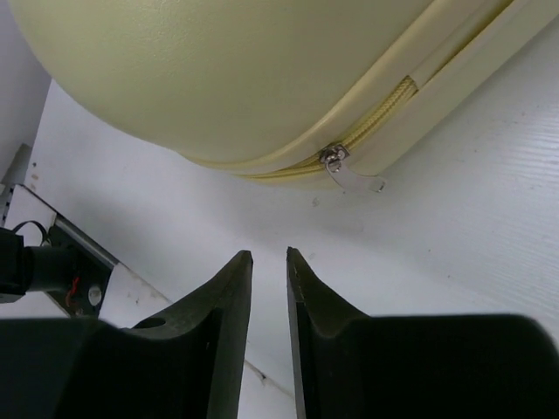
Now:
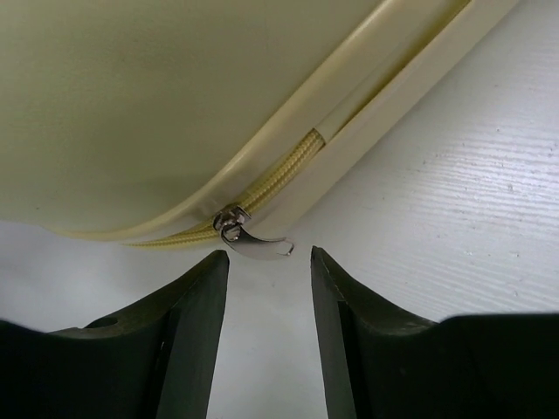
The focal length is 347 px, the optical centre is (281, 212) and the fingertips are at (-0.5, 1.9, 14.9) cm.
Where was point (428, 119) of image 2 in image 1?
[532, 67]
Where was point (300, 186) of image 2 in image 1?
[393, 130]
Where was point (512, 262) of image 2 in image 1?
out of view
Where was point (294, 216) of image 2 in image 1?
[387, 160]
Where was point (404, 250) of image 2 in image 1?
[494, 201]
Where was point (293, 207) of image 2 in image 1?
[385, 150]
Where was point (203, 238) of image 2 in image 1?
[307, 172]
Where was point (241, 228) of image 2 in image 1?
[341, 163]
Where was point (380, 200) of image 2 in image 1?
[472, 152]
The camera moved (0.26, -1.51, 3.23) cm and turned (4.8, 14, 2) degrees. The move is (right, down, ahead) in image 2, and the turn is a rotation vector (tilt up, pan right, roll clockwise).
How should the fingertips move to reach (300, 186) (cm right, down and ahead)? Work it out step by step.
In image 1: (393, 130)
Lens distortion: small
Without the rotation = (393, 130) rotated by (-4.8, -14, -2) degrees = (301, 161)
Parallax in y = 161 − 186 = -25 px
Pixels from centre = 161 − 212 = -51 px
Depth = (focal length × move down − pixels from centre × move ahead) / parallax = (347 × (-1.51) − (-51) × 3.23) / (-25) = (-523.97 − (-164.73)) / (-25) = -359.24 / (-25) = 14.4 cm
Right of the camera = (x − centre x) × depth / focal length = (300 − 281) × 14.4 / 347 = 0.8 cm
Down from the camera = (y − centre y) × depth / focal length = (186 − 212) × 14.4 / 347 = -1.1 cm
From the fingertips = (right, down, depth) − fingertips = (0.8, -1.1, 14.4) − (-0.5, 1.9, 14.9) = (1.3, -3.0, -0.5) cm
Between the fingers? no
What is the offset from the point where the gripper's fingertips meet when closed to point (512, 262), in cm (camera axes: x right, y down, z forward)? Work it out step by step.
In image 1: out of view, so can't triangulate
Depth by eye ≈ 19.4 cm
Right of the camera ≈ 13.1 cm
Down from the camera ≈ 2.9 cm
From the fingertips = (right, down, depth) − fingertips = (13.1, 2.9, 19.4) − (-0.5, 1.9, 14.9) = (13.6, 1.0, 4.5) cm
Between the fingers? no
